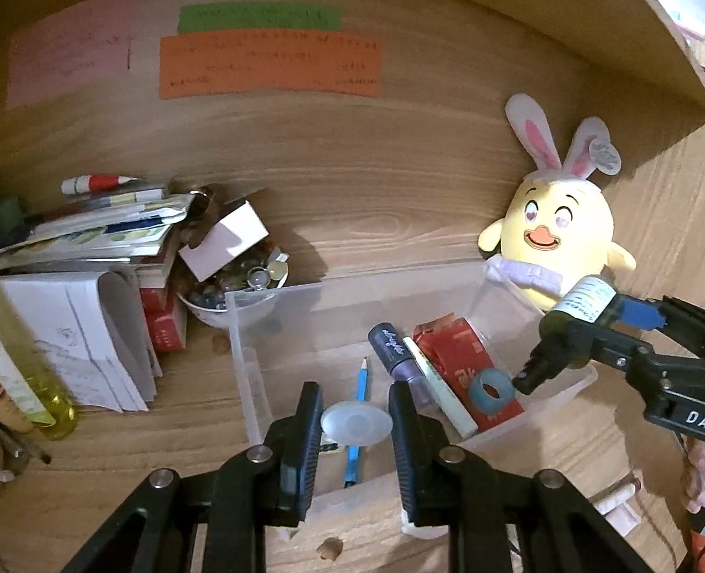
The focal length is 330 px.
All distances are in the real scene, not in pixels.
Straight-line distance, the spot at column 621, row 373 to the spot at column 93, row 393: 57 cm.
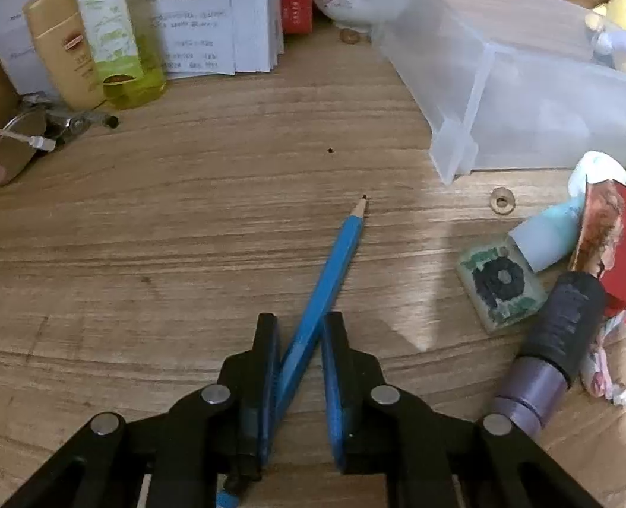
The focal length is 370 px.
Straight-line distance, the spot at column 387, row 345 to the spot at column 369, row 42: 26 cm.
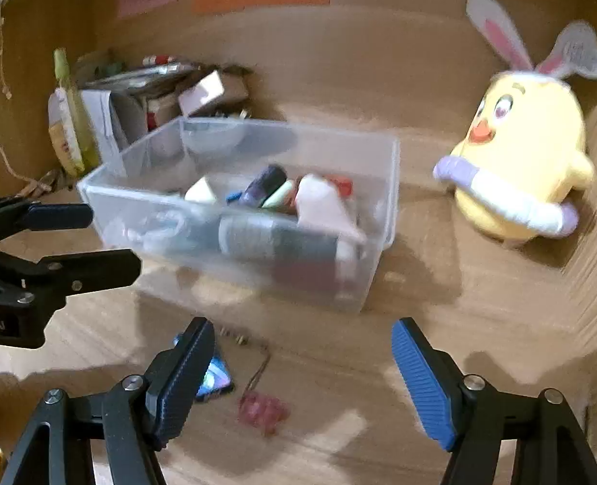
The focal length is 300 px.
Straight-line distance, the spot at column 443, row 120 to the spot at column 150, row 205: 35 cm.
